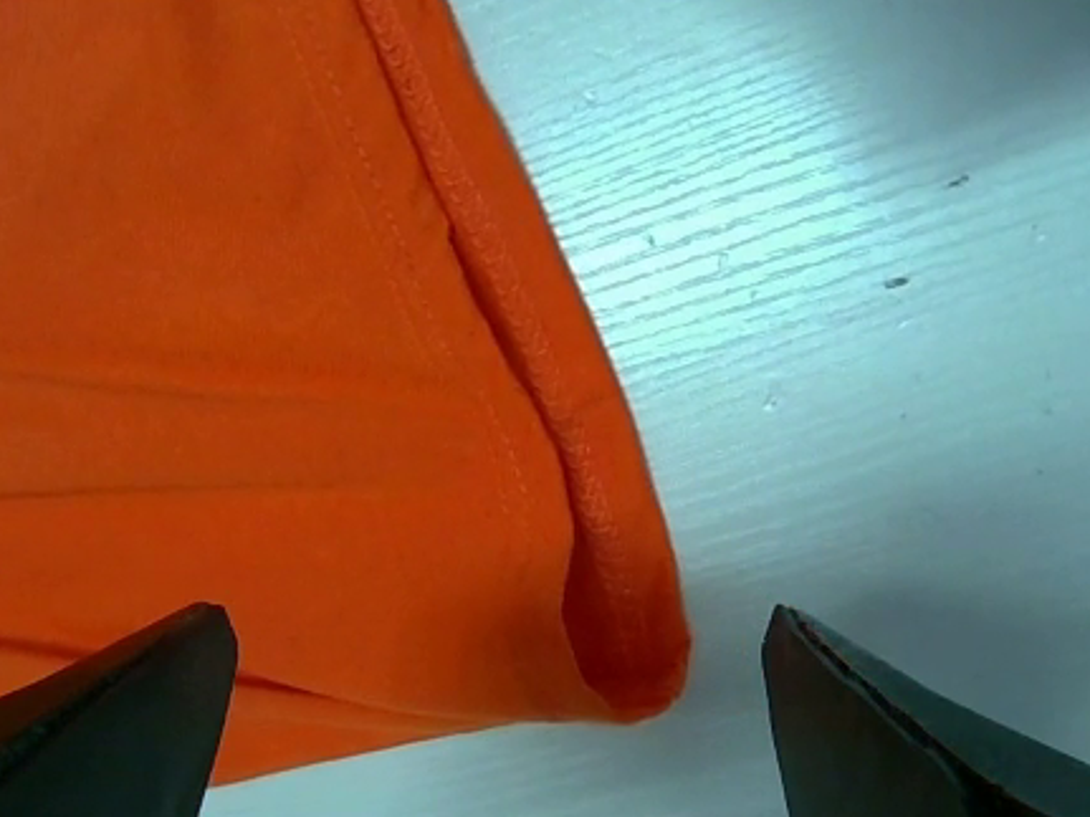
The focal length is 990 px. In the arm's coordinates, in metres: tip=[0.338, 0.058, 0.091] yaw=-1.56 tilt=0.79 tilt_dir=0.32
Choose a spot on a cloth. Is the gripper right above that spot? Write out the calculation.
Cloth: at (153, 294)
Where the gripper would land: (613, 552)
Gap right in the image ≈ -0.117 m
Gap up in the image ≈ 0.058 m
Image right, in the arm's axes = (cos(yaw), sin(yaw)) = (cos(-1.56), sin(-1.56)) = (0.011, -1.000)
Image up, in the arm's axes = (-sin(yaw), cos(yaw)) = (1.000, 0.011)
Move = gap right × image right + gap up × image up = -0.117 × (0.011, -1.000) + 0.058 × (1.000, 0.011) = (0.057, 0.118) m
New position = tip + move = (0.338, 0.058) + (0.057, 0.118) = (0.395, 0.176) m
Distance to move = √(0.057² + 0.118²) = 0.131 m
Lined up (within 0.02 m)? 0.131 ≥ 0.02, so no
